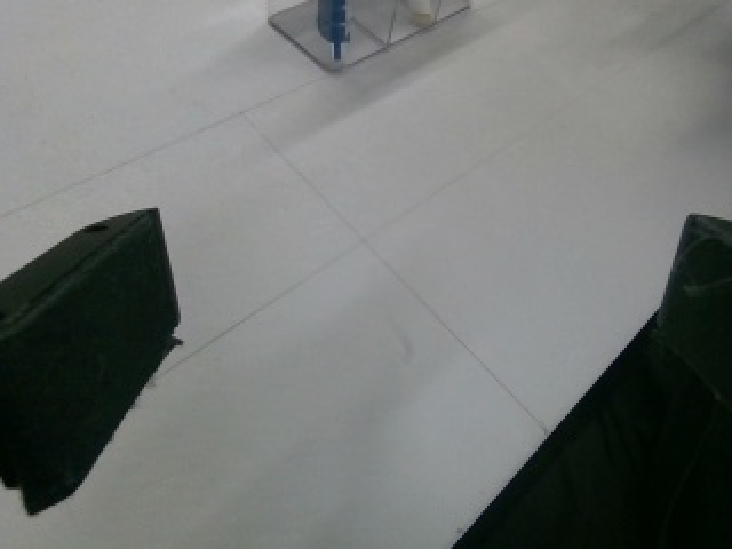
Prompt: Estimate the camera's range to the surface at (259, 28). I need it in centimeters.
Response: Approx. 27.8 cm.

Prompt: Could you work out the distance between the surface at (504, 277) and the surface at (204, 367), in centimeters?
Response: Approx. 12.9 cm.

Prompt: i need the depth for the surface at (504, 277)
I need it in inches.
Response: Approx. 8.6 in.

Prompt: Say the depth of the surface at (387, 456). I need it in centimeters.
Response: Approx. 17.3 cm.

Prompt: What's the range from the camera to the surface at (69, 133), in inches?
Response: Approx. 8.8 in.

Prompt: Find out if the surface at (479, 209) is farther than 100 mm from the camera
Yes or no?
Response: Yes.

